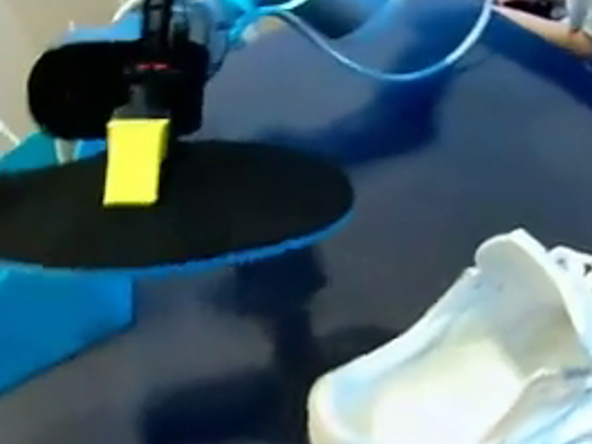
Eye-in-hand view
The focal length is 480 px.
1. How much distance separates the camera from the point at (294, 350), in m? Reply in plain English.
The point at (294, 350) appears at a camera distance of 0.388 meters.
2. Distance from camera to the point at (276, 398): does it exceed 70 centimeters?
nope
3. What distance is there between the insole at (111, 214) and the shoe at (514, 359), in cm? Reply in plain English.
The insole at (111, 214) and the shoe at (514, 359) are 24.2 centimeters apart.
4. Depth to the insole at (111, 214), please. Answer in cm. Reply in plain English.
Relative to the camera, the insole at (111, 214) sits at a depth of 17.9 centimeters.
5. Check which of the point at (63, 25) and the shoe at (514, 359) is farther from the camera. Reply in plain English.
Of the point at (63, 25) and the shoe at (514, 359), the more distant from the viewpoint is the point at (63, 25).
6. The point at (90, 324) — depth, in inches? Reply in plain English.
The range from the camera to the point at (90, 324) is 18.4 inches.
